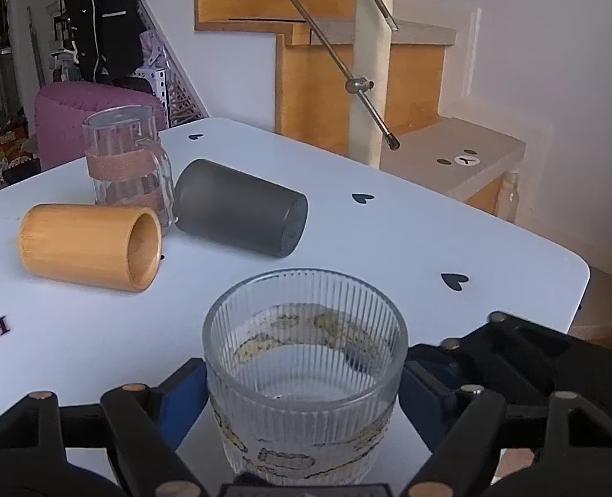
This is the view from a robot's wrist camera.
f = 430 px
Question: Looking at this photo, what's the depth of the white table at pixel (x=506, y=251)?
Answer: Approximately 43.2 centimetres

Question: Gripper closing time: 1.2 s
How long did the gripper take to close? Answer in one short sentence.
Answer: The gripper took 1.2 s to close.

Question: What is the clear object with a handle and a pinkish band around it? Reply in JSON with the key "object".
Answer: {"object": "mug"}

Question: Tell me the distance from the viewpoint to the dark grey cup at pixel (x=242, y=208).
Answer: Approximately 38.0 centimetres

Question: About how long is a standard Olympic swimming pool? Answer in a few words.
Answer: 50 metres

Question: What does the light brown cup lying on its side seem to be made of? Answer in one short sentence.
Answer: It seems to be made of bamboo or wood.

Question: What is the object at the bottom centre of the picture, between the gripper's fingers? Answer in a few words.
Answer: A clear ribbed glass

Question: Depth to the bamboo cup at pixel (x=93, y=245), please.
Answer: Approximately 32.0 centimetres

